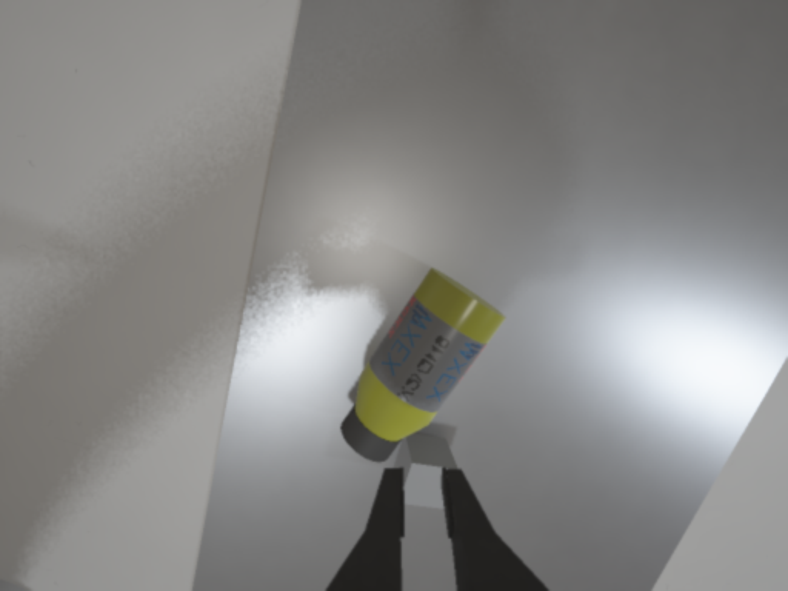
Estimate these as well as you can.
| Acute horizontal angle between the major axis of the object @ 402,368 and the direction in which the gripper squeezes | 58 deg |
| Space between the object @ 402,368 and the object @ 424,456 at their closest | 1.1 cm |
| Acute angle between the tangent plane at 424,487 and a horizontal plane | 0 deg |
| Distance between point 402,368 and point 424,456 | 6.8 cm |
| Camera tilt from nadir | 18 deg |
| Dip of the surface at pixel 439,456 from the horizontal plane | 90 deg |
